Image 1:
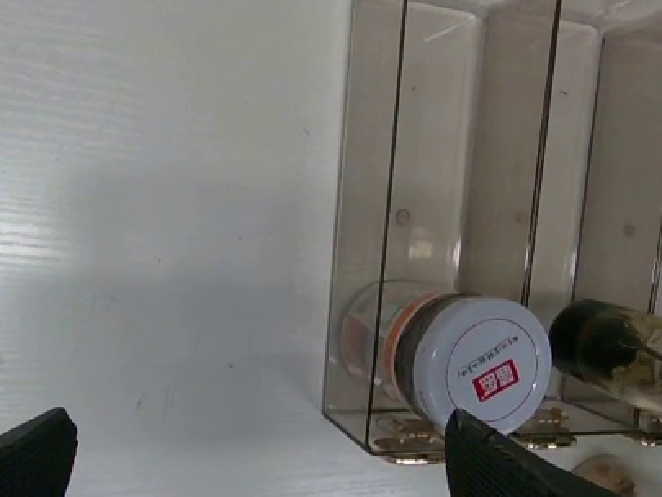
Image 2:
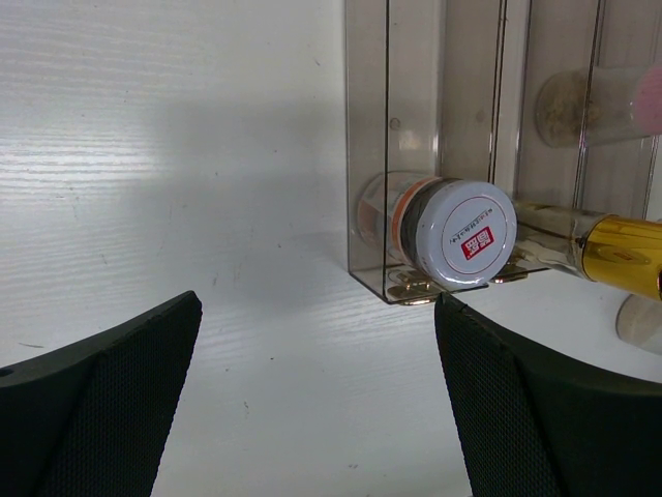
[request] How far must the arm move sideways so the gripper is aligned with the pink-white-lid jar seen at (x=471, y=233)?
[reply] Something like 83 millimetres to the right.
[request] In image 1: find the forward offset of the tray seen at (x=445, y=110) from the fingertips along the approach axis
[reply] About 238 millimetres along the axis.
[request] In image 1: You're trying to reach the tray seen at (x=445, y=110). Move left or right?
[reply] Should be right.
